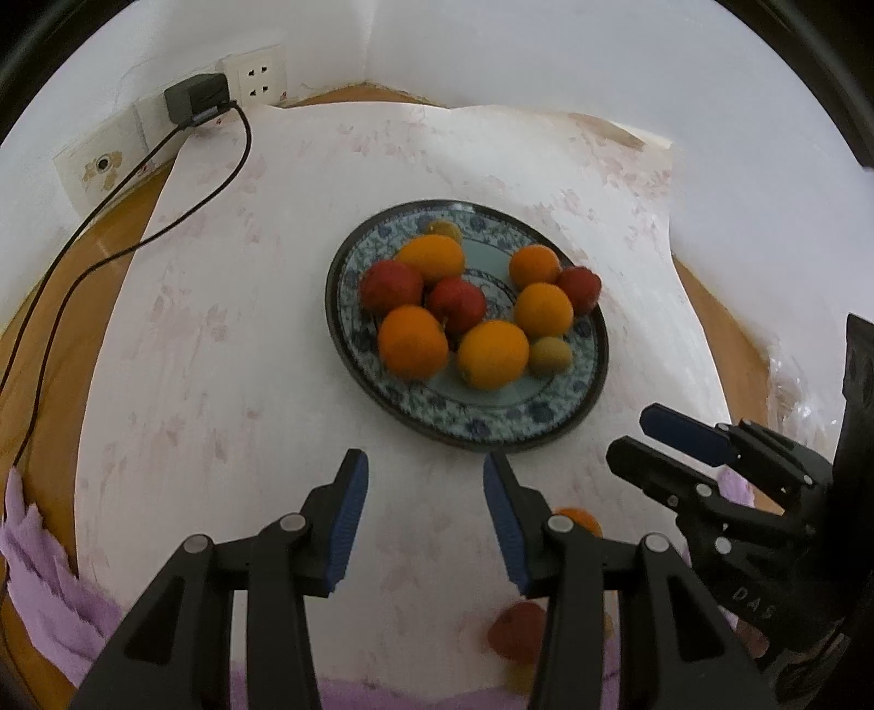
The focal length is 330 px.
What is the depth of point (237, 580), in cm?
6.2
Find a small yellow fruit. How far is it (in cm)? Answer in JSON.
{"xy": [435, 255], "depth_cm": 17.6}
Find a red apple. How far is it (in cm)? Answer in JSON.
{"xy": [456, 301], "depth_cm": 16.6}
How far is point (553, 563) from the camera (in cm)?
6.4
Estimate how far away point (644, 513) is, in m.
0.170
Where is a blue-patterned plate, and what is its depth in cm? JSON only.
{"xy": [529, 413], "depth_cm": 17.4}
